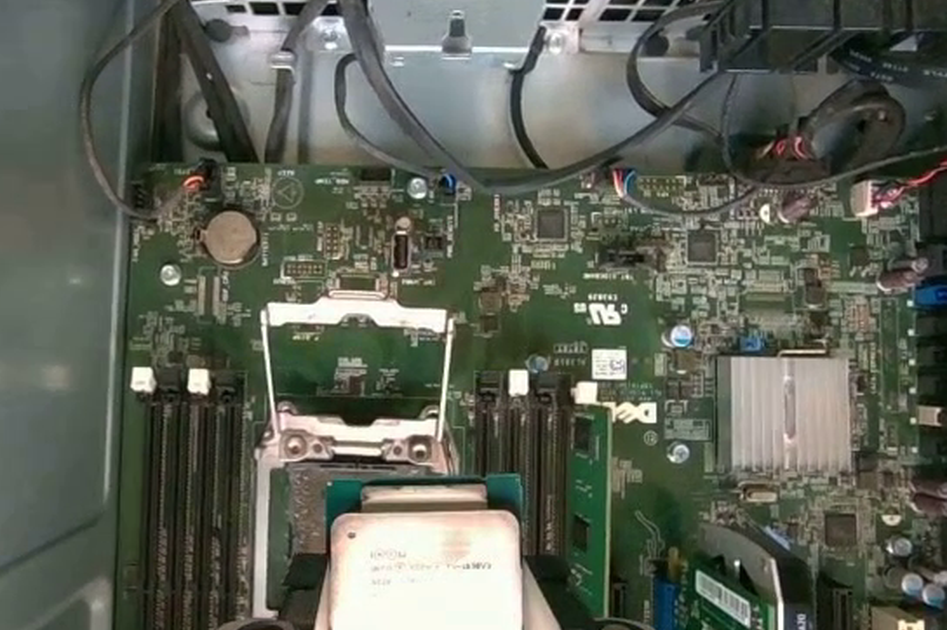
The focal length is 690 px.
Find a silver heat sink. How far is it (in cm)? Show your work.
Location: (782, 408)
Endpoints: (717, 417), (851, 414)
Size in the image = √((851 - 717)² + (417 - 414)²) = 134 px
Actual size ≈ 4.7 cm
Distance = focal length × actual size / size in the image = 690 × 4.7 / 134 = 24.2 cm
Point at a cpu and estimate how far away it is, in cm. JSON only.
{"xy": [425, 601], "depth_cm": 15.2}
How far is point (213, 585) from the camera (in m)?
0.26
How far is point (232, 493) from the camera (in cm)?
25.6
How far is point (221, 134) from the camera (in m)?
0.28
